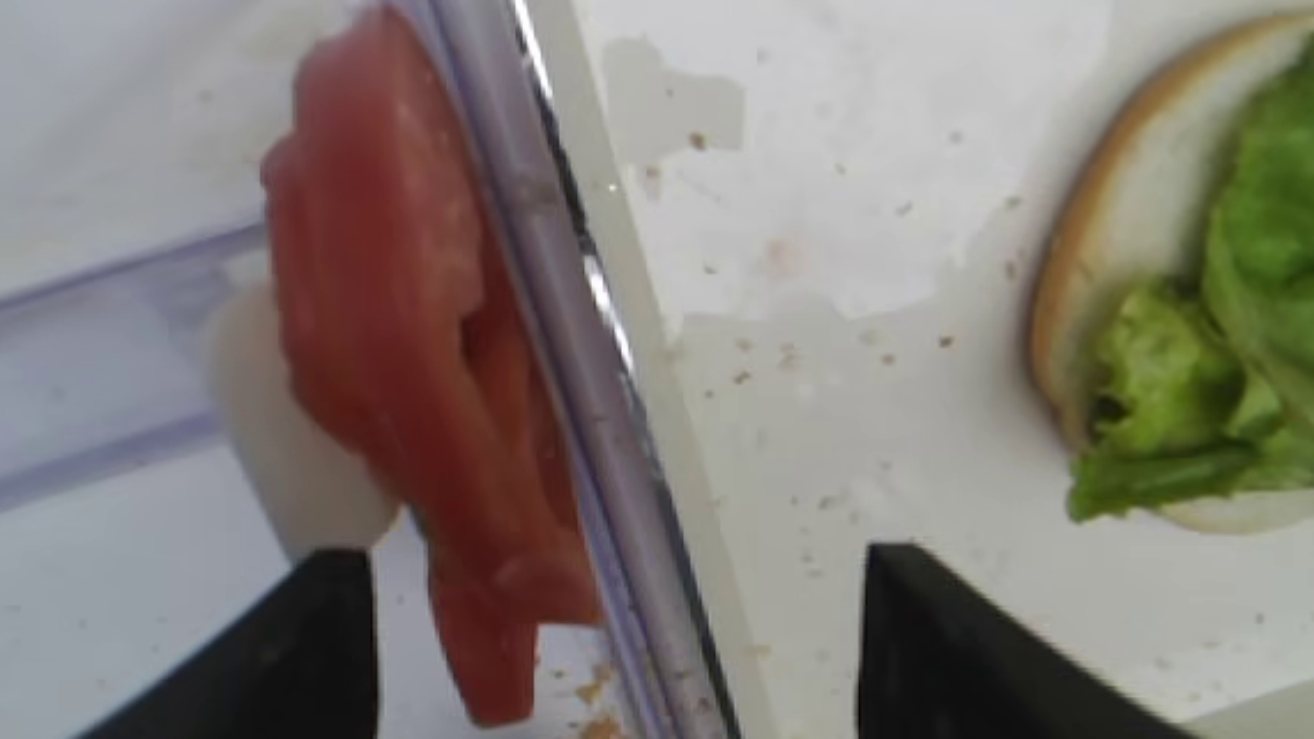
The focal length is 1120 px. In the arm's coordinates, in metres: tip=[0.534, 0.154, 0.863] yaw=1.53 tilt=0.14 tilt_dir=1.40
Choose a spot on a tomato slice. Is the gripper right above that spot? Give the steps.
Tomato slice: pixel (408, 351)
Spot straight below the gripper: (559, 397)
Error right in the image ≈ -0.021 m
Error up in the image ≈ 0.024 m
Image right, in the arm's axes = (cos(yaw), sin(yaw)) = (cos(1.53), sin(1.53)) = (0.041, 0.999)
Image up, in the arm's axes = (-sin(yaw), cos(yaw)) = (-0.999, 0.041)
Move = error right · image right + error up · image up = -0.021 · (0.041, 0.999) + 0.024 · (-0.999, 0.041) = (-0.025, -0.020) m
Goal = tip + move = (0.534, 0.154) + (-0.025, -0.020) = (0.509, 0.134) m
Distance to move = √((-0.025)² + (-0.020)²) = 0.032 m
Lined up (within 0.02 m)? 0.032 ≥ 0.02, so no
